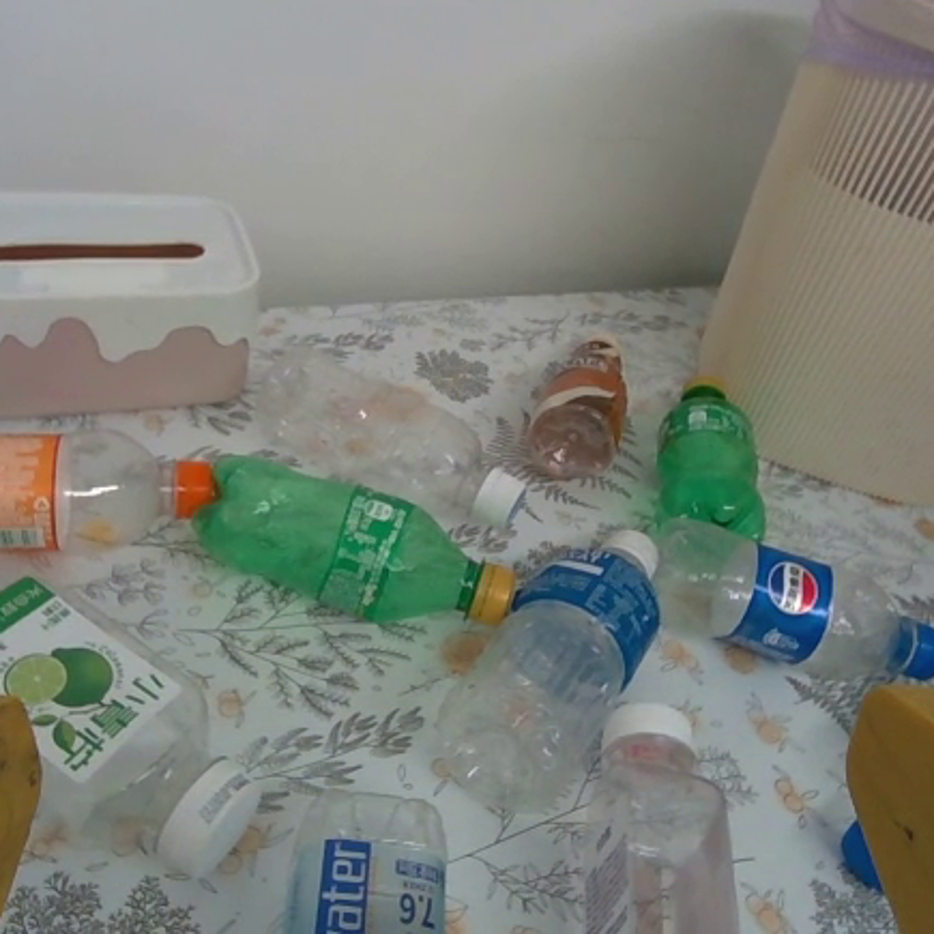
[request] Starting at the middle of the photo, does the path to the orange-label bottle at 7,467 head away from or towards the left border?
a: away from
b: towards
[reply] b
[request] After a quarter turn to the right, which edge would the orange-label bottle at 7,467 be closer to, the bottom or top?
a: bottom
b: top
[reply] b
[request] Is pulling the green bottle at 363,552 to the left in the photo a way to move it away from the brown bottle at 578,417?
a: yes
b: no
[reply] a
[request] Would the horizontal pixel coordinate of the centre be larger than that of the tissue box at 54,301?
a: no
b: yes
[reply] b
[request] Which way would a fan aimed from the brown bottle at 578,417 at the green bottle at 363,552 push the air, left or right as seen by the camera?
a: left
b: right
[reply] a
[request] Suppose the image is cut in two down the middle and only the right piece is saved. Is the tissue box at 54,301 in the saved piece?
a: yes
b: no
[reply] b
